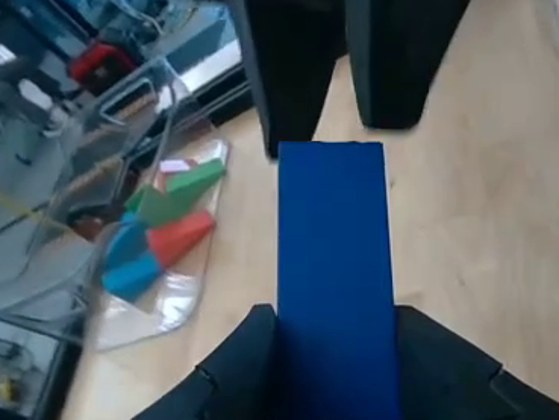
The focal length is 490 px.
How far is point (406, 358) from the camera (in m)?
0.088
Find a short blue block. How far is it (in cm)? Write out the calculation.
Location: (126, 281)
Edges: (107, 291), (159, 267)
Span in the image = √((159 - 107)² + (291 - 267)²) = 57 px
Real span ≈ 5.4 cm
Depth = focal length × real span / span in the image = 490 × 5.4 / 57 = 46.4 cm
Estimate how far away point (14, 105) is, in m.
3.931
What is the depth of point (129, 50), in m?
4.128
